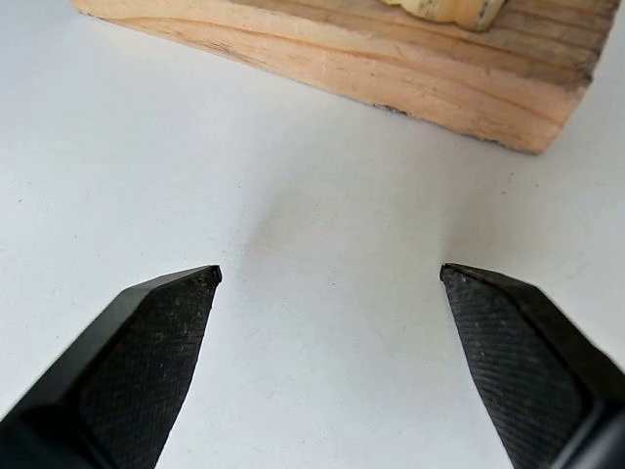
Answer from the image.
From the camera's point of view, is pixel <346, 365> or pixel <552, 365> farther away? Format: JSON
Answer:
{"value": "pixel <346, 365>"}
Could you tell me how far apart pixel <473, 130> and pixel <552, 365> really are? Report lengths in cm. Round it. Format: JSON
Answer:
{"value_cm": 9}
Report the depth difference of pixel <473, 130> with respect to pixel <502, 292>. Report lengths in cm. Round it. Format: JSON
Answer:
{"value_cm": 4}
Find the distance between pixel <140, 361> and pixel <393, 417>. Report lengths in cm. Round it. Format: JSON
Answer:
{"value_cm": 7}
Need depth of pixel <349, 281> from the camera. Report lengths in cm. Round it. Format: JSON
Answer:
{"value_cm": 11}
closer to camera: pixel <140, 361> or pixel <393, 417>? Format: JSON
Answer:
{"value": "pixel <140, 361>"}
